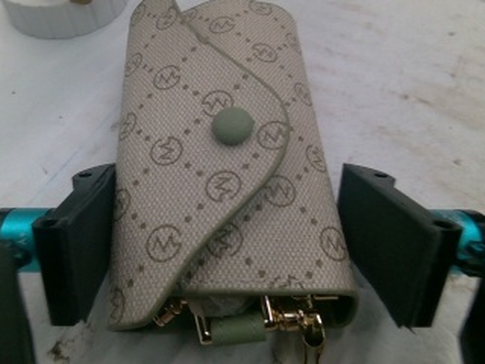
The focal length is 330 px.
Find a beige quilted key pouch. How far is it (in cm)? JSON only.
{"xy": [231, 254], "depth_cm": 7.4}
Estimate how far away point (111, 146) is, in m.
0.121
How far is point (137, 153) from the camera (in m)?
0.088
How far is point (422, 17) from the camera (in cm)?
15.1
